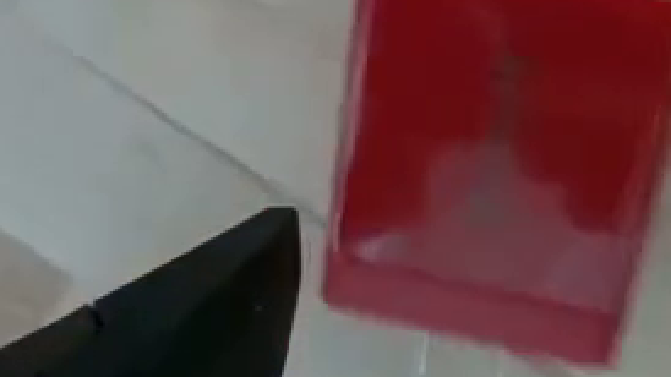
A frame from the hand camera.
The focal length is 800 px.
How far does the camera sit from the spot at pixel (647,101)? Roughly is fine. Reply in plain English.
About 10 centimeters.
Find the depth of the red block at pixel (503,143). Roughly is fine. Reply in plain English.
I'd estimate 10 centimeters.
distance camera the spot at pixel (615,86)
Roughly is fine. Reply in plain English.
I'd estimate 10 centimeters.
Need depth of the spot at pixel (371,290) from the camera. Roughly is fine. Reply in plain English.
Roughly 12 centimeters from the viewpoint.
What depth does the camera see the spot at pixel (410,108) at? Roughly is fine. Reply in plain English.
Around 10 centimeters.
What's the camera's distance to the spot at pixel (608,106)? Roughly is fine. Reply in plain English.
I'd say 10 centimeters.
